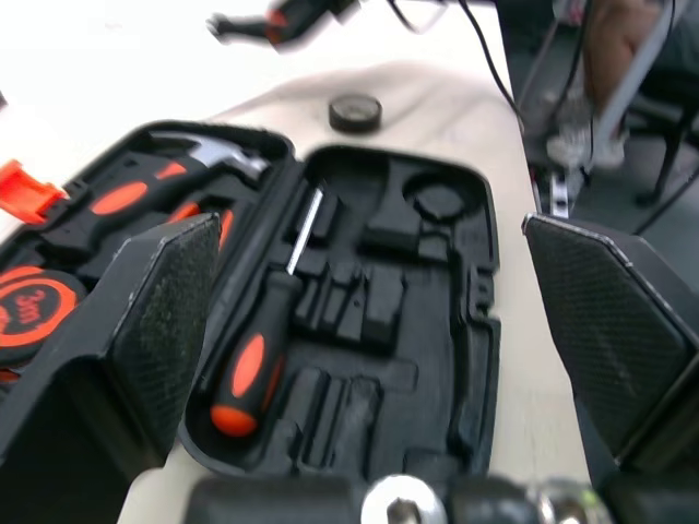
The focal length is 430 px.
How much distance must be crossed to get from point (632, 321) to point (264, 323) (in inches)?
7.31

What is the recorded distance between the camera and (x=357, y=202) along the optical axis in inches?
12.54

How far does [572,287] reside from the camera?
8.0 cm

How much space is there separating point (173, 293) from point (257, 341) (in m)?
0.153

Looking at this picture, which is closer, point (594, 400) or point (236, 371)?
point (594, 400)

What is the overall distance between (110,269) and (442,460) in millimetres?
180

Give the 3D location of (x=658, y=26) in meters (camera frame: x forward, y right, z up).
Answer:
(1.112, 0.799, 0.610)

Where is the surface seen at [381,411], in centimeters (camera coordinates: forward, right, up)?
(22.1, 1.6, -7.7)

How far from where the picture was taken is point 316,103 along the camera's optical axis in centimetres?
43.8

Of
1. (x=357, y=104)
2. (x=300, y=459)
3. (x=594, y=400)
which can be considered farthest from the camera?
(x=357, y=104)

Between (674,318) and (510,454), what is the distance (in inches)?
7.81

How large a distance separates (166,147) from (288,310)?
0.184 metres

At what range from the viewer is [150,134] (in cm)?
33.4

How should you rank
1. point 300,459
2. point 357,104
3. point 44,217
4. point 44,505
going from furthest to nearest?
point 357,104 > point 44,217 > point 300,459 > point 44,505

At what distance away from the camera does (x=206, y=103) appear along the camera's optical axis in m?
0.431

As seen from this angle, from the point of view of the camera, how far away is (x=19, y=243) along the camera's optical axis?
0.835ft

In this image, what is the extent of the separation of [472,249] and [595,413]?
20.0cm

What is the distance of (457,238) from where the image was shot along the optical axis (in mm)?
274

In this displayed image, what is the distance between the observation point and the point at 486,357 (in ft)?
0.725

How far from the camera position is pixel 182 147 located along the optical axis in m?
0.329

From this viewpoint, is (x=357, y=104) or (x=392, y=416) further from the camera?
(x=357, y=104)

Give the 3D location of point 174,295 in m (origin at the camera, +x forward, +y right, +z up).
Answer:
(0.071, -0.029, -0.006)

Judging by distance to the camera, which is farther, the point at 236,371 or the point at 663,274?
the point at 236,371
